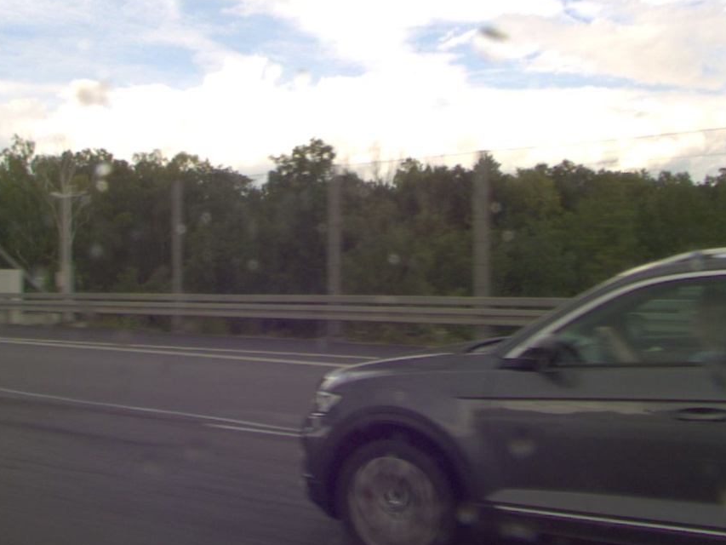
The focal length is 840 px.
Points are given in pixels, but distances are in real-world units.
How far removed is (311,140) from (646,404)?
56610mm

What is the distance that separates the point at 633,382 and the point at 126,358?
11.8 meters

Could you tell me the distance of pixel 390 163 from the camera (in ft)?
161

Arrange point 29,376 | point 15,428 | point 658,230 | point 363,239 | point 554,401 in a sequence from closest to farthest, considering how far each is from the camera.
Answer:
point 554,401 < point 15,428 < point 29,376 < point 363,239 < point 658,230

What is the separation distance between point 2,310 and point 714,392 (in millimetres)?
26966

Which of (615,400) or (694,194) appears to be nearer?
(615,400)

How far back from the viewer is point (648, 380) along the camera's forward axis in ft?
12.0

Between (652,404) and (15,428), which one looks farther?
(15,428)

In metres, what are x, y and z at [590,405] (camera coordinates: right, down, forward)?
(0.95, 0.54, 3.62)

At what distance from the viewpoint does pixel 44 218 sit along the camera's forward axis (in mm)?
77158

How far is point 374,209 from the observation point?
51906 millimetres

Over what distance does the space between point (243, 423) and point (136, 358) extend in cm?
678

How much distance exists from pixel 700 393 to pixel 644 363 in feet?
3.07

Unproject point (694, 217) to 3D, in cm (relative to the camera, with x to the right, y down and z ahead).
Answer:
(2925, -469, 7701)

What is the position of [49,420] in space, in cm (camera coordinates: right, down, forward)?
(-318, 144, 823)

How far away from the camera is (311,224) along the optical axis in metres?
56.4

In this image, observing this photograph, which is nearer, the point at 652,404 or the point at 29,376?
the point at 652,404

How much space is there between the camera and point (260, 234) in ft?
185

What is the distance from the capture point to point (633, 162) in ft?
57.6

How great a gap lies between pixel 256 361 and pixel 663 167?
9.15 metres

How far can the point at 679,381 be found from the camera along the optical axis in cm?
359

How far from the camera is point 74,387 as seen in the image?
10573 mm

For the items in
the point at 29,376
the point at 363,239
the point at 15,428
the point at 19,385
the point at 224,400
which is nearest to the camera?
the point at 15,428
